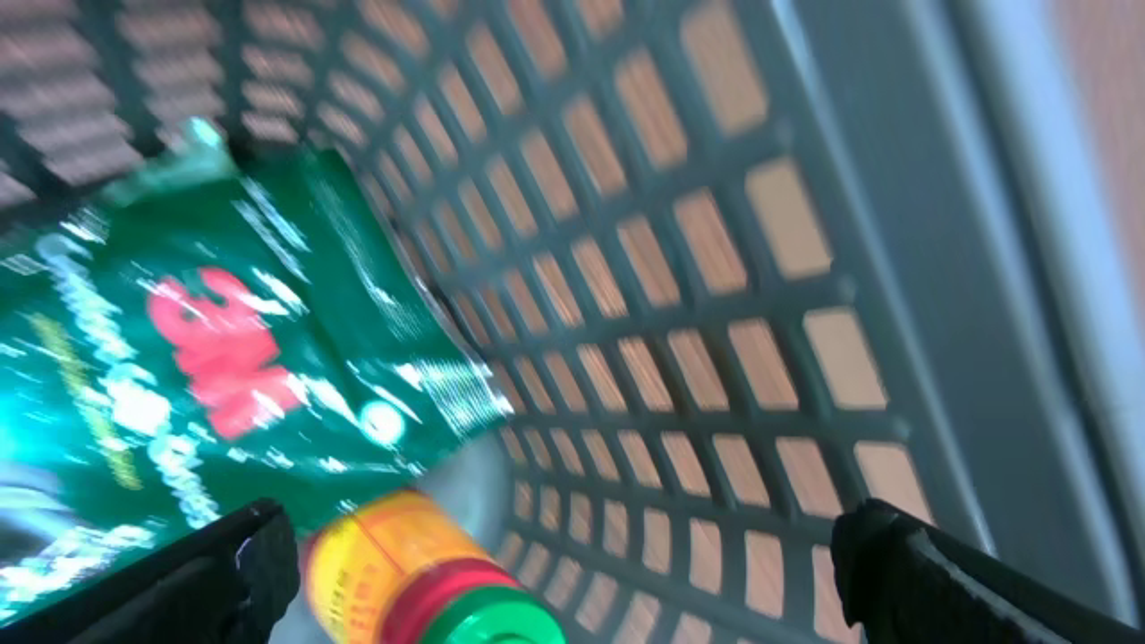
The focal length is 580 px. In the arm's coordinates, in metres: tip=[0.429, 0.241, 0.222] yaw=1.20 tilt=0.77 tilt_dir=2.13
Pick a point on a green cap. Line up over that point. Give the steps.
Green cap: at (494, 616)
Where the gripper would land: (388, 459)
Error right in the image: about 0.010 m
Error up in the image: about -0.032 m
Image right, in the arm's axes = (cos(yaw), sin(yaw)) = (cos(1.20), sin(1.20)) = (0.362, 0.932)
Image up, in the arm's axes = (-sin(yaw), cos(yaw)) = (-0.932, 0.362)
Move = error right * image right + error up * image up = 0.010 * (0.362, 0.932) + (-0.032) * (-0.932, 0.362) = (0.033, -0.002) m
Target = tip + move = (0.429, 0.241) + (0.033, -0.002) = (0.462, 0.239) m
Distance to move = sqrt(0.033^2 + (-0.002)^2) = 0.033 m
Lined up already (within 0.02 m)? 0.033 >= 0.02, so no
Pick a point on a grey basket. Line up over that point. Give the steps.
Grey basket: at (705, 190)
Where the gripper would land: (388, 459)
Error right in the image: about 0.042 m
Error up in the image: about 0.070 m
Image right, in the arm's axes = (cos(yaw), sin(yaw)) = (cos(1.20), sin(1.20)) = (0.362, 0.932)
Image up, in the arm's axes = (-sin(yaw), cos(yaw)) = (-0.932, 0.362)
Move = error right * image right + error up * image up = 0.042 * (0.362, 0.932) + 0.070 * (-0.932, 0.362) = (-0.050, 0.064) m
Target = tip + move = (0.429, 0.241) + (-0.050, 0.064) = (0.379, 0.305) m
Distance to move = sqrt((-0.050)^2 + 0.064^2) = 0.081 m
Lined up already (within 0.02 m)? 0.081 >= 0.02, so no
